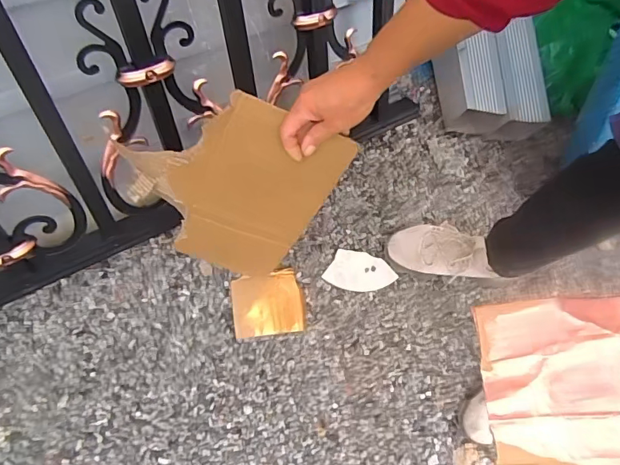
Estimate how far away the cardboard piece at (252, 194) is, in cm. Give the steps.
Opposite edges: (118, 146), (305, 228)
True size: about 27.3 cm
Apparent size = sqrt((305 - 118)^2 + (228 - 146)^2) = 204 px
Focal length: about 460 px
Distance from the camera = focal length * true size / apparent size = 460 * 27.3 / 204 = 61.6 cm
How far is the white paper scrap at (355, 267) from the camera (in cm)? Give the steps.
Opposite edges: (334, 255), (396, 280)
True size: about 13.1 cm
Apparent size = sqrt((396 - 334)^2 + (280 - 255)^2) = 67 px
Distance from the camera = focal length * true size / apparent size = 460 * 13.1 / 67 = 89.9 cm
